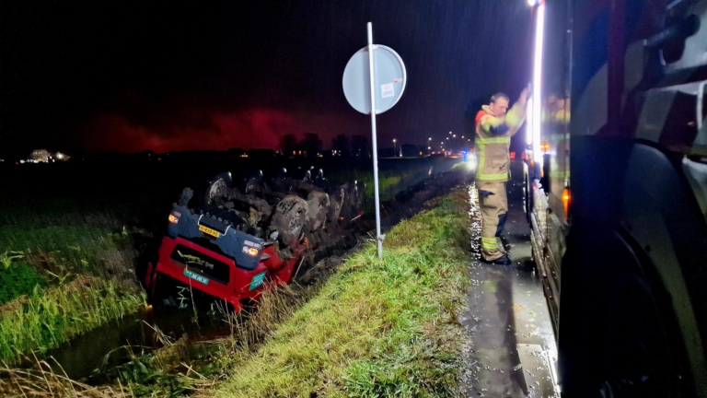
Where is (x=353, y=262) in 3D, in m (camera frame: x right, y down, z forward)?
(-0.01, 0.84, 5.10)

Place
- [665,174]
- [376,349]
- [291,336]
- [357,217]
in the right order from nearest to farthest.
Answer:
1. [665,174]
2. [376,349]
3. [291,336]
4. [357,217]

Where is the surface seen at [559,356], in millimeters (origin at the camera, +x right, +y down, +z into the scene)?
(1194, 910, 2229)

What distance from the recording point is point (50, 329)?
202 inches

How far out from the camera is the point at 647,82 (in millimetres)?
1487

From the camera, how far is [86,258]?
6797 mm

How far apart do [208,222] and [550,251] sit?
3741 mm

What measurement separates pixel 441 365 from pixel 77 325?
5.25 m

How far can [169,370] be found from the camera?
3975 millimetres

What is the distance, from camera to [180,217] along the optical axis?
15.7ft

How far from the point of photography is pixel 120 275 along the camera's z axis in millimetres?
6441

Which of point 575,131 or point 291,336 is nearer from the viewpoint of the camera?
point 575,131

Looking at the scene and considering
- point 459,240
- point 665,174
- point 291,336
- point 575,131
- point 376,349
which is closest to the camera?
point 665,174

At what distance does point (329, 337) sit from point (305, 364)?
13.9 inches

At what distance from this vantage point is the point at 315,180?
337 inches

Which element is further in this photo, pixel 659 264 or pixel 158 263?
pixel 158 263

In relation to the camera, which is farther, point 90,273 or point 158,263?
point 90,273

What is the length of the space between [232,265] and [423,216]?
4.84 m

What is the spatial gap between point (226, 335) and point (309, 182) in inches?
143

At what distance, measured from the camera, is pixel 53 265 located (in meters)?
6.32

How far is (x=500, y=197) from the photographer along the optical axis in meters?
4.80

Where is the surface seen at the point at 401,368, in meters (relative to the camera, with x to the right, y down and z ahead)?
(0.34, 1.20, 2.72)

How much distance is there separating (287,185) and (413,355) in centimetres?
462
